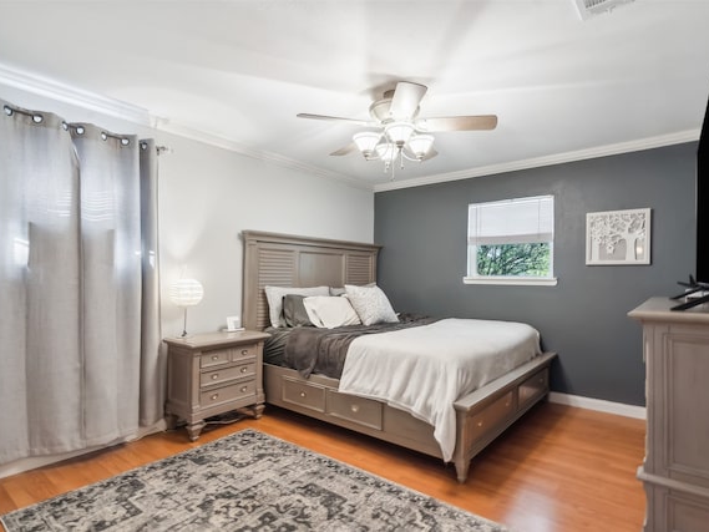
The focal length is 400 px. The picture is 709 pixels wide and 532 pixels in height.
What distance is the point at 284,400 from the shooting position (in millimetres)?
3398

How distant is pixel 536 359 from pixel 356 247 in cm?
239

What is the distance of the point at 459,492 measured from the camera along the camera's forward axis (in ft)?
7.38

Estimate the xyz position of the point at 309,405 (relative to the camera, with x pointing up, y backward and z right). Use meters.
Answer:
(-1.11, -3.21, -0.35)

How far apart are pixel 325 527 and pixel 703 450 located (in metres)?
1.58

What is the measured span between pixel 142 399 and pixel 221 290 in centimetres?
106

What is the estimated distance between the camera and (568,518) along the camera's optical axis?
1996 mm

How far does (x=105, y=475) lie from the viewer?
8.15 feet

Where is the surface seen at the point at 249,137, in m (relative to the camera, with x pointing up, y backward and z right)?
(1.15, -3.63, -0.93)

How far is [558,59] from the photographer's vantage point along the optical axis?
2.19m

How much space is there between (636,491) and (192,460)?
2.67m

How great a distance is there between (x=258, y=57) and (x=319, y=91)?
488mm

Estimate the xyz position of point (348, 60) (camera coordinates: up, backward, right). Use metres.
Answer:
(1.16, -2.28, -0.03)

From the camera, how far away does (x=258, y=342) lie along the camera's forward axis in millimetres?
3411

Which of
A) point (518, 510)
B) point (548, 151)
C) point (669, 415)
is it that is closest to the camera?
point (669, 415)

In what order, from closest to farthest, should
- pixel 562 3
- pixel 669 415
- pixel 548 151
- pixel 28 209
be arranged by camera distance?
pixel 669 415 → pixel 562 3 → pixel 28 209 → pixel 548 151

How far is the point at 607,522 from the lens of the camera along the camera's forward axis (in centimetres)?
195

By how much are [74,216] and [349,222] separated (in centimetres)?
296

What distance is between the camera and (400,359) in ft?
8.72

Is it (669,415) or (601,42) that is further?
(601,42)

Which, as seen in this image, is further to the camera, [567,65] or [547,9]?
[567,65]

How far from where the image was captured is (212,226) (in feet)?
11.8

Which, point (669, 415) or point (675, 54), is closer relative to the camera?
point (669, 415)
